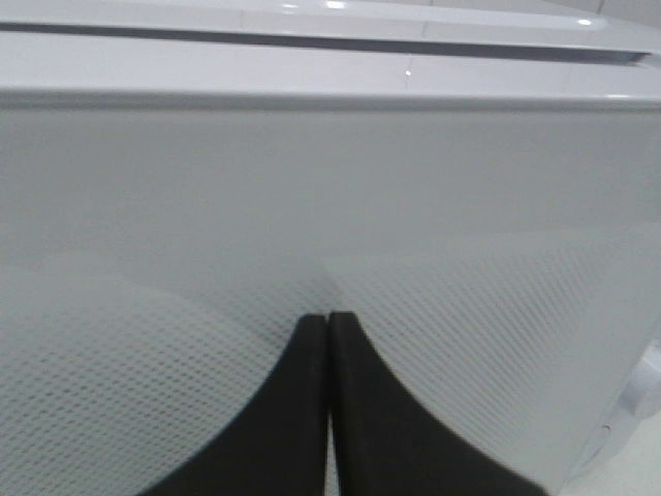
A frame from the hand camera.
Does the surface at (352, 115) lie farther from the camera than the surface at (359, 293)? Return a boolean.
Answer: False
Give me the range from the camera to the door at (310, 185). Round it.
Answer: 11 centimetres
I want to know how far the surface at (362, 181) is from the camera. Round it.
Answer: 11 centimetres
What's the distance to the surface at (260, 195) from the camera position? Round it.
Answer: 10 centimetres
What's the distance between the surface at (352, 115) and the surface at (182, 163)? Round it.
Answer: 3 centimetres
